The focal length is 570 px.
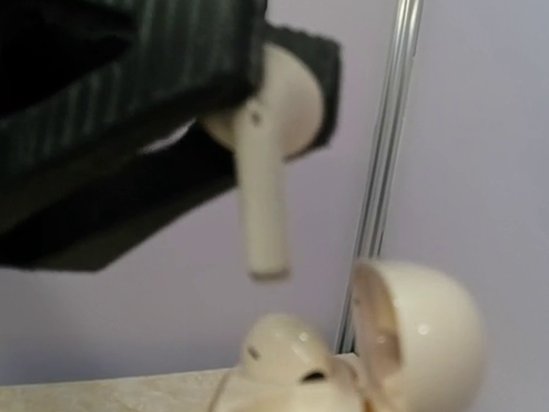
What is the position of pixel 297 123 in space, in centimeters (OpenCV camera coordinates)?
(0.3, -1.1, 7.5)

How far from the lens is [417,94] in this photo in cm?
87.9

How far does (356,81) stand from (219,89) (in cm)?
84.6

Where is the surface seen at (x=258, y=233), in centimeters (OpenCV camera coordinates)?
(-0.2, 0.3, 6.8)

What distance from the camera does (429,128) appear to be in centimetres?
85.5

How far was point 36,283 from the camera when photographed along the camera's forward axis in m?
0.72

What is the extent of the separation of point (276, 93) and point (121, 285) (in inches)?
29.48

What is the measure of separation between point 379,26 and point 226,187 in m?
0.85

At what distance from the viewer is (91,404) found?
2.209 ft

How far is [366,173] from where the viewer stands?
0.93 m

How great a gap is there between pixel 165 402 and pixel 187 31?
71.5cm

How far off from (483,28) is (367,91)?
21.1cm

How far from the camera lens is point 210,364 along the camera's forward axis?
87.9cm

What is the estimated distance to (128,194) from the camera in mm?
101

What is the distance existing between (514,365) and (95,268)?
2.301 ft

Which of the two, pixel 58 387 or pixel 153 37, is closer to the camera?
pixel 153 37

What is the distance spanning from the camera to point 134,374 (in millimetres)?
820

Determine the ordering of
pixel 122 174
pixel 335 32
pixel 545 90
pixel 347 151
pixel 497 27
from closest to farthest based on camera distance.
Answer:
pixel 122 174, pixel 545 90, pixel 497 27, pixel 335 32, pixel 347 151

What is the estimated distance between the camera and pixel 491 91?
29.43 inches

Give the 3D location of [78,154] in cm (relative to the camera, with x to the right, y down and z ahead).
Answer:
(-2.5, -0.6, 6.9)

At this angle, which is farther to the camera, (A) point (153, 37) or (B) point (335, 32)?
(B) point (335, 32)

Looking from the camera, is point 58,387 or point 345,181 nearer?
point 58,387

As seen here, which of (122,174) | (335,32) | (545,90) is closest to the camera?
(122,174)
